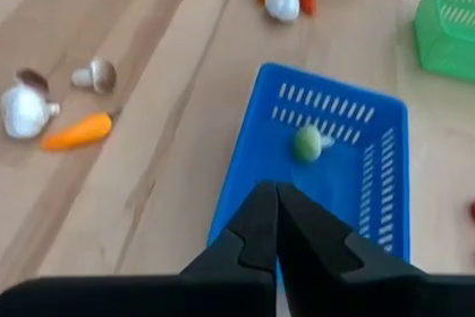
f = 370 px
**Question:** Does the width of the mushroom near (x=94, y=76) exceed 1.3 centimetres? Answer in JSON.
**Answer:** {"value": true}

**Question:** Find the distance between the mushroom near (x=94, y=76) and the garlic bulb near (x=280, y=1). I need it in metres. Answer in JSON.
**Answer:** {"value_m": 0.198}

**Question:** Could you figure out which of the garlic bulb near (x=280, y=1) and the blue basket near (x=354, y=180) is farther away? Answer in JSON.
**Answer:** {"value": "garlic bulb"}

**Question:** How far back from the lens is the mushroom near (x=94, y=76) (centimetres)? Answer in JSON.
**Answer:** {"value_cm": 29.1}

